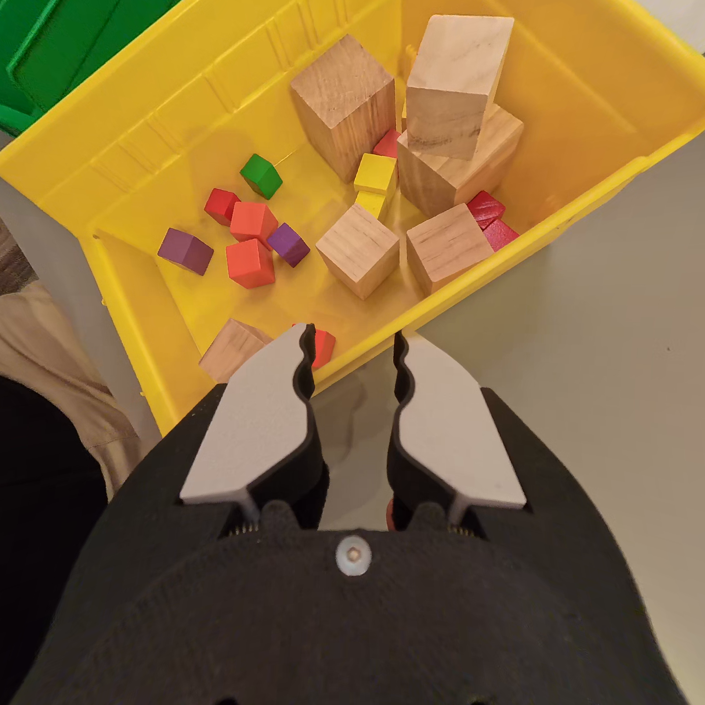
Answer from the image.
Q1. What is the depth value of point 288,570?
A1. 4.7 cm

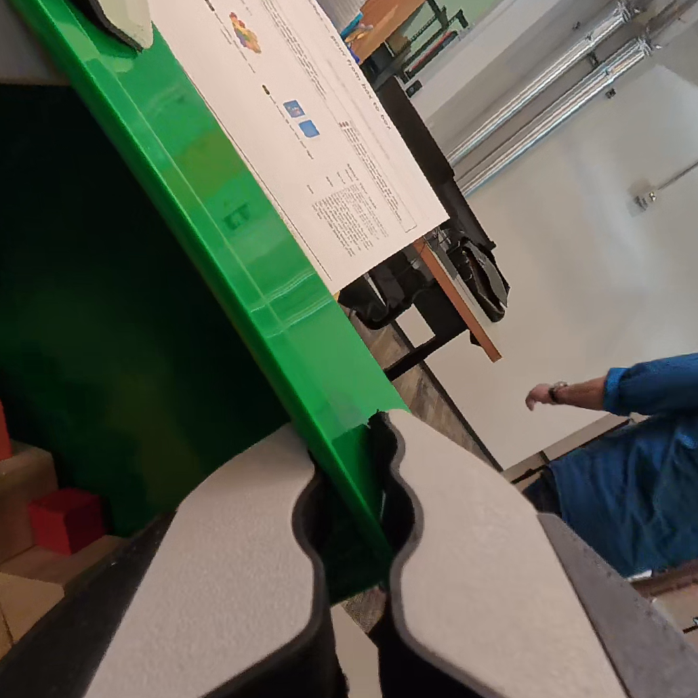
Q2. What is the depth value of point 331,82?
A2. 61.6 cm

